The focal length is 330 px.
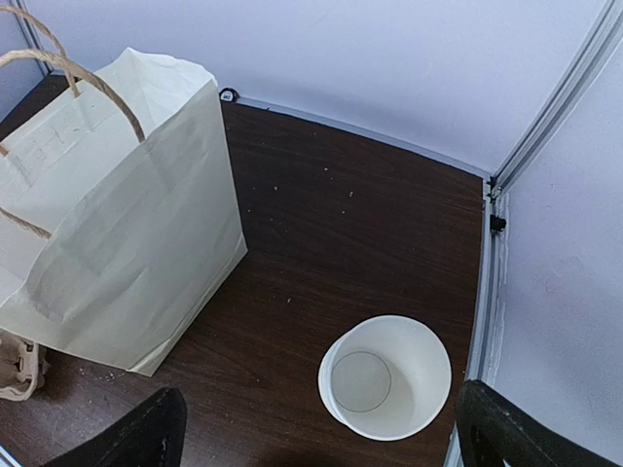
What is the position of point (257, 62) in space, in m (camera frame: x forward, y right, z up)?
(0.534, -0.106, 0.302)

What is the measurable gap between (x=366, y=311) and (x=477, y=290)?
0.171 m

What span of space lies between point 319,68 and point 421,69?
170 mm

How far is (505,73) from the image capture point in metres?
0.400

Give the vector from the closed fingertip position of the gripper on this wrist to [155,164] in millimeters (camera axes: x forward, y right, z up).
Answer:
(96, -103, 96)

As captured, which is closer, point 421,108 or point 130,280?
point 130,280

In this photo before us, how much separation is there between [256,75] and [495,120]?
0.430m

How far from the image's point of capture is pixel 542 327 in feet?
1.093

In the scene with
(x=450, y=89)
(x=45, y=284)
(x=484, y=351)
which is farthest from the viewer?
(x=450, y=89)

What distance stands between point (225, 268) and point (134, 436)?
326 mm

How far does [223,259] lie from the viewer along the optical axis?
367 millimetres

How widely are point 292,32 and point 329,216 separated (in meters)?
0.303

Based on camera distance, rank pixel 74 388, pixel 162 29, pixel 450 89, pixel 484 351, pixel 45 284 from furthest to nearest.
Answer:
pixel 162 29 > pixel 450 89 > pixel 484 351 > pixel 74 388 > pixel 45 284

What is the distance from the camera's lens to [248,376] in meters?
0.355

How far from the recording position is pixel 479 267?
451 mm

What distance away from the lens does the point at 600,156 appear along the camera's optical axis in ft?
0.965

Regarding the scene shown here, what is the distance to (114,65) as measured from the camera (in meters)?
0.219

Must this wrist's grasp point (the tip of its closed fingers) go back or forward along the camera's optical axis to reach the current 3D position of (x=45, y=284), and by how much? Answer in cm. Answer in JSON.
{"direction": "forward", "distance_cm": 5.2}

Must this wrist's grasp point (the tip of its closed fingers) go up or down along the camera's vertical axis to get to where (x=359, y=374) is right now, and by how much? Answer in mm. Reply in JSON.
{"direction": "down", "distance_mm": 84}

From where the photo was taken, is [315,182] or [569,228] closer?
[569,228]

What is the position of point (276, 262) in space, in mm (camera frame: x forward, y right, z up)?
(429, -52, -41)

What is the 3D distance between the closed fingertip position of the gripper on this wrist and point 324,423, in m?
0.294

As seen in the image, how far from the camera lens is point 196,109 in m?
0.197

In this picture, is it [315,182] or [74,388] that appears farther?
[315,182]

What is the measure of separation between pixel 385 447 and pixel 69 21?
3.332 feet

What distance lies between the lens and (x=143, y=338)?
0.281 meters

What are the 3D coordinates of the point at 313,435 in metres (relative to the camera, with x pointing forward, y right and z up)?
(0.327, -0.003, -0.232)
